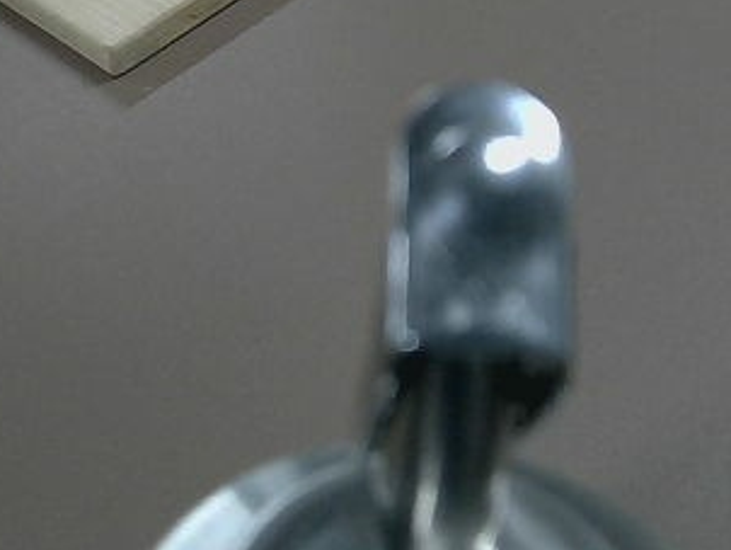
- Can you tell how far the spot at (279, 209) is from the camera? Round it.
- Its depth is about 43 centimeters.
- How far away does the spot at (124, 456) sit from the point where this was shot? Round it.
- 36 centimeters.
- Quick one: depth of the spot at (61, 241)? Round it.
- That's 42 centimeters.
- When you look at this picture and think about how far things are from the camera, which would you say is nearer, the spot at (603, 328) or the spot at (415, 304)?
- Going with the spot at (415, 304).
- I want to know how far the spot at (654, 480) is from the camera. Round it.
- It's about 35 centimeters away.
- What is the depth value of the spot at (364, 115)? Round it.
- Looks like 46 centimeters.
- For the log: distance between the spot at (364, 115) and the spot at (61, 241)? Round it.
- Close to 13 centimeters.
